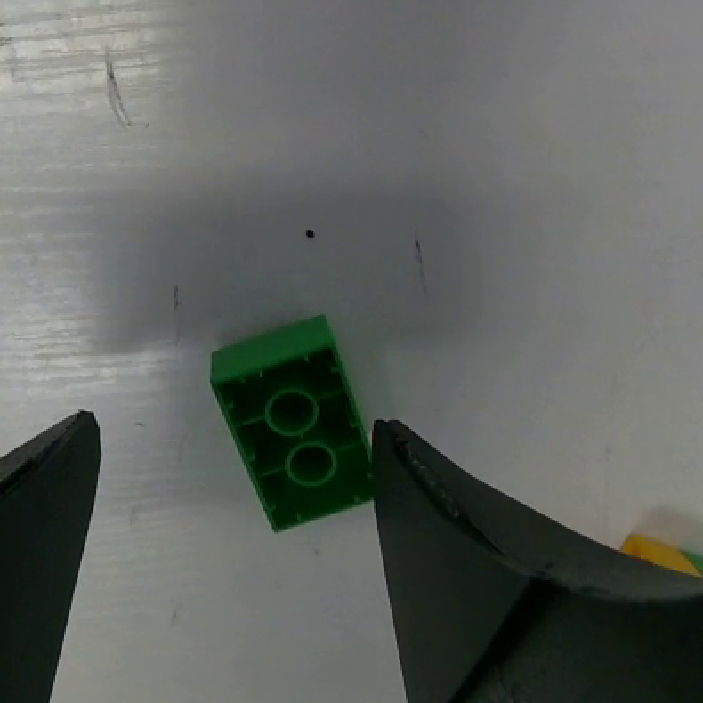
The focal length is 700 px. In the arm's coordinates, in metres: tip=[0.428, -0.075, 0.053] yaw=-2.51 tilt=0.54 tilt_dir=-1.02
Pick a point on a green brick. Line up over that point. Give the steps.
Green brick: pixel (282, 387)
Going straight down, the gripper lands at: (233, 390)
Error right in the picture ≈ 0.012 m
Error up in the picture ≈ 0.000 m
Picture right, in the arm's axes = (cos(yaw), sin(yaw)) = (cos(-2.51), sin(-2.51)) = (-0.807, -0.590)
Picture up, in the arm's axes = (-sin(yaw), cos(yaw)) = (0.590, -0.807)
Move = error right × picture right + error up × picture up = 0.012 × (-0.807, -0.590) + 0.000 × (0.590, -0.807) = (-0.010, -0.007) m
Goal = tip + move = (0.428, -0.075) + (-0.010, -0.007) = (0.418, -0.082) m
Distance to move = √((-0.010)² + (-0.007)²) = 0.012 m
Lined up to begin with (within 0.02 m)? 0.012 < 0.02, so yes
